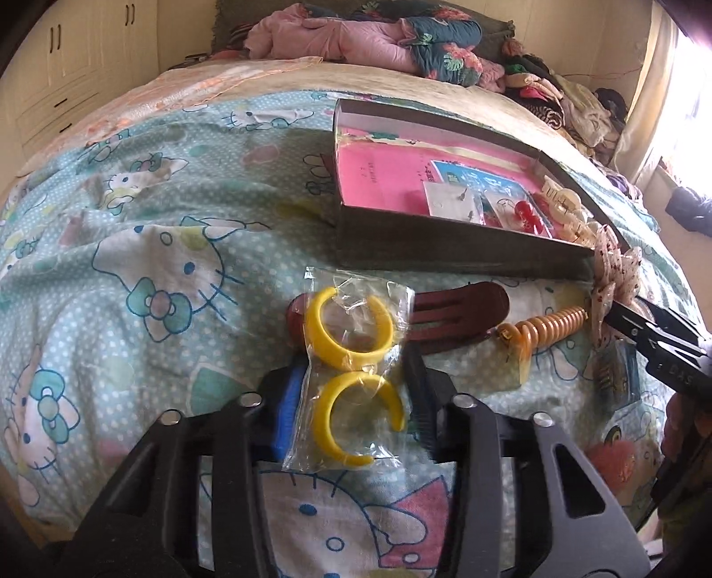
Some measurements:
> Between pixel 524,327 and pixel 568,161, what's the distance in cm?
64.1
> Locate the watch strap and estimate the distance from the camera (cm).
Not visible
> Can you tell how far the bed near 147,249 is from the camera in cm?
12.2
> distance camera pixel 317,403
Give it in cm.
9.0
